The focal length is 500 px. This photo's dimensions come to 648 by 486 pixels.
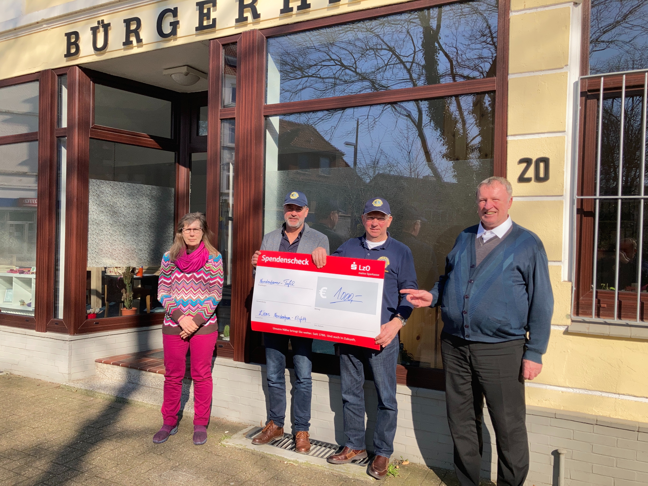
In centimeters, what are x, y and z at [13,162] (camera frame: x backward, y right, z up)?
(-675, -419, 109)

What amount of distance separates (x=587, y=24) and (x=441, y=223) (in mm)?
1782

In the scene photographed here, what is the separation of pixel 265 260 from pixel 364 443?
65.7 inches

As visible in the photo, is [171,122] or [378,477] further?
[171,122]

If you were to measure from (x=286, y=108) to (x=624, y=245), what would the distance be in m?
3.09

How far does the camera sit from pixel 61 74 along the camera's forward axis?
627 cm

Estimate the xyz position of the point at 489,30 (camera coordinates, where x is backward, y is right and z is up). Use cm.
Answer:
(-393, 130, 167)

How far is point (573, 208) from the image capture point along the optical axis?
141 inches

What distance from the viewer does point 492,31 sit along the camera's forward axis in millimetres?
3908

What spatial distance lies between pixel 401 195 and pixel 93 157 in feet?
13.5

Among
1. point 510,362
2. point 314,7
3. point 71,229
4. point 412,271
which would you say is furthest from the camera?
point 71,229

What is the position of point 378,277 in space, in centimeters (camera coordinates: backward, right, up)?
(-363, 39, -25)

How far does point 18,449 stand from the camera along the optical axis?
13.5 ft

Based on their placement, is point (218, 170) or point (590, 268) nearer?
point (590, 268)

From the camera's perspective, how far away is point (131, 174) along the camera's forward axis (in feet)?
21.9

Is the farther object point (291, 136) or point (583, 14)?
point (291, 136)

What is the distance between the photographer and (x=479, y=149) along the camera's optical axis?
12.9ft

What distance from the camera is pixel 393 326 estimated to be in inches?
142

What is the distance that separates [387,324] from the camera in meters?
3.63

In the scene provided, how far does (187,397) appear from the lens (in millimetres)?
5168

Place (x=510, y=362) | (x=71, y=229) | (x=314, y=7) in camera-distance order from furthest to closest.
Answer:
(x=71, y=229), (x=314, y=7), (x=510, y=362)

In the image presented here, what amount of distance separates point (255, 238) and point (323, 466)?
7.04 feet

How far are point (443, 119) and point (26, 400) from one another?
512 cm
